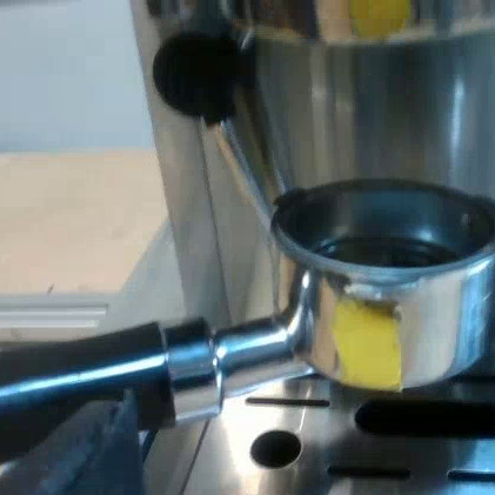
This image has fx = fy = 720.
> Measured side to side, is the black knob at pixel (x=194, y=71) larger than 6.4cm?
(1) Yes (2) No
2
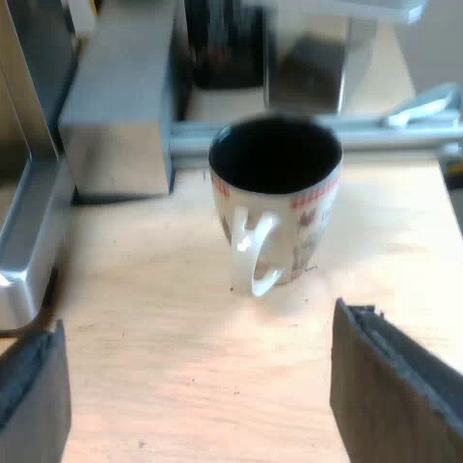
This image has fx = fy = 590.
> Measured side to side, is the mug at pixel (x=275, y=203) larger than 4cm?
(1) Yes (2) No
1
